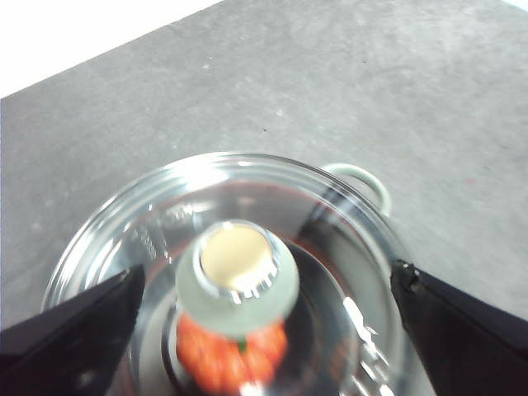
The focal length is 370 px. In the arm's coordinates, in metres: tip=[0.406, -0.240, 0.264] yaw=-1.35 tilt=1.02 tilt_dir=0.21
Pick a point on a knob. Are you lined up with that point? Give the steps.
Knob: at (237, 277)
Spot straight below the gripper: (267, 381)
Error right in the image ≈ -0.016 m
Error up in the image ≈ 0.027 m
Image right, in the arm's axes = (cos(yaw), sin(yaw)) = (cos(-1.35), sin(-1.35)) = (0.219, -0.976)
Image up, in the arm's axes = (-sin(yaw), cos(yaw)) = (0.976, 0.219)
Move = error right × image right + error up × image up = -0.016 × (0.219, -0.976) + 0.027 × (0.976, 0.219) = (0.023, 0.022) m
Target = tip + move = (0.406, -0.240) + (0.023, 0.022) = (0.429, -0.218) m
Length of the move = √(0.023² + 0.022²) = 0.032 m
Lined up (within 0.02 m)? 0.032 ≥ 0.02, so no
